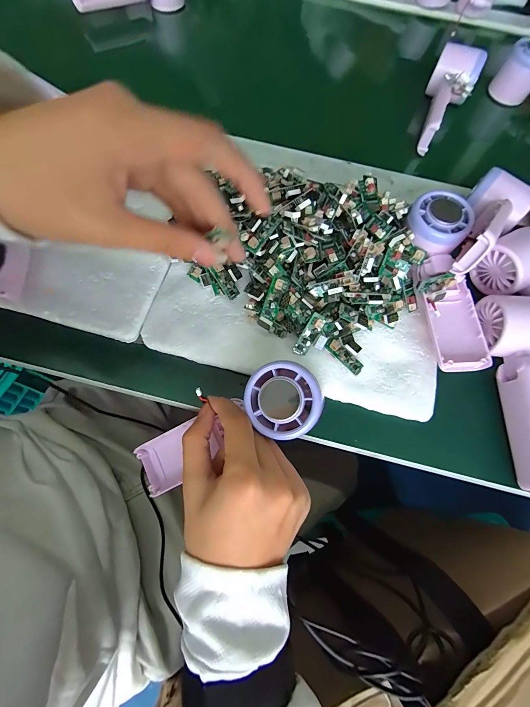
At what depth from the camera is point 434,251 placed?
29.1 cm

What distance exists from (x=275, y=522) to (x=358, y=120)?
1312 millimetres

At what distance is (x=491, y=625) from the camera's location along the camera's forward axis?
0.228 meters

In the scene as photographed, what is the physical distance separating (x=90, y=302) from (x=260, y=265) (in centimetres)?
16.2

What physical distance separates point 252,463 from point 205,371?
5.93 inches

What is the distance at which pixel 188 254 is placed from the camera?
0.631ft

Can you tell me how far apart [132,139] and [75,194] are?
0.038m

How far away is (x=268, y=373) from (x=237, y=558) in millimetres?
118

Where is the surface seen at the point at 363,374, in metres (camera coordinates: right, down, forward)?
(0.089, 0.019, 0.285)

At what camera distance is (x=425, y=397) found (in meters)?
0.279

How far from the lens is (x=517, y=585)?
0.252 m

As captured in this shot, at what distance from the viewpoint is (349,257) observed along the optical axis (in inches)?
11.17

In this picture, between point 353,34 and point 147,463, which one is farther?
point 353,34

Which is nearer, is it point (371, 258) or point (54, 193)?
point (54, 193)

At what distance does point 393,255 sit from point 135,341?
0.247 metres

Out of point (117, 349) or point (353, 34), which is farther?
point (353, 34)

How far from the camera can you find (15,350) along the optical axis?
0.294 m

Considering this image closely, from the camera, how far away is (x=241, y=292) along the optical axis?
11.94 inches

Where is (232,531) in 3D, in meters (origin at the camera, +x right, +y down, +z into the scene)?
(-0.020, 0.106, 0.188)

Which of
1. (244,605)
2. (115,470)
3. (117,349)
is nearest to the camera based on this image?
(244,605)

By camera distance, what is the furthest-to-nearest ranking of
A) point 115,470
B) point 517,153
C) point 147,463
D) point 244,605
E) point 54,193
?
point 517,153 → point 115,470 → point 147,463 → point 244,605 → point 54,193

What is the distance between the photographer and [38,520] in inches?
10.73

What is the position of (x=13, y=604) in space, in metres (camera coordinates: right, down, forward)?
(-0.178, 0.177, 0.223)
